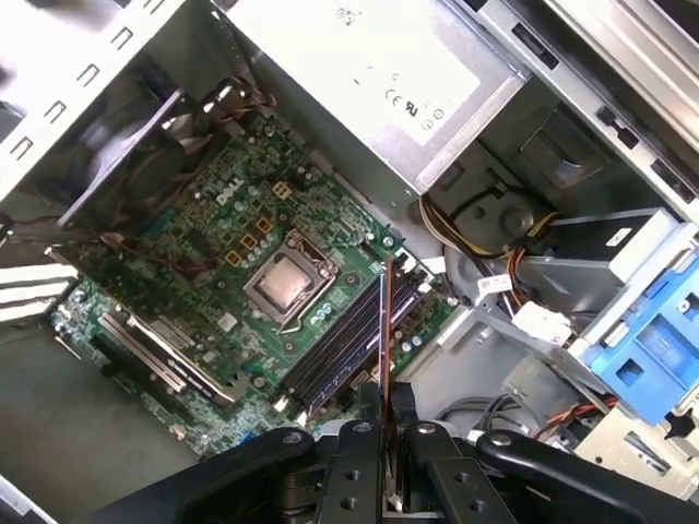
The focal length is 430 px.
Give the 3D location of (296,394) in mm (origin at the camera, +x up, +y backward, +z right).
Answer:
(-105, -353, -44)

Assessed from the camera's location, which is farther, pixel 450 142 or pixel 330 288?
pixel 330 288

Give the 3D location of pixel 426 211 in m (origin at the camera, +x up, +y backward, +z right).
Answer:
(0.045, -0.347, 0.061)

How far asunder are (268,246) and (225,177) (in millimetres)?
66

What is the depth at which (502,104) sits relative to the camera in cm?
21.1

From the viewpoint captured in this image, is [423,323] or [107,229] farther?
[423,323]

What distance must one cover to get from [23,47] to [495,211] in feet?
1.351

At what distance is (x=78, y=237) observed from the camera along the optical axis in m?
0.303

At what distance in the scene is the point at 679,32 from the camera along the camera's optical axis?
19.1cm

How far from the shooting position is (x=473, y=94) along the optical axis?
0.689 ft

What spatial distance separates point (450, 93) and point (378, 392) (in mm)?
146

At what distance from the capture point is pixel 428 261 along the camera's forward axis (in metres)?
0.360

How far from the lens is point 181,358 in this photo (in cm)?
28.4

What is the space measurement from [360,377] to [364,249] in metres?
0.104

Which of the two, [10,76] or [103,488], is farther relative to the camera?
[10,76]

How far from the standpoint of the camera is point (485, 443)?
107 millimetres

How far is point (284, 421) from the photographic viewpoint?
1.185ft
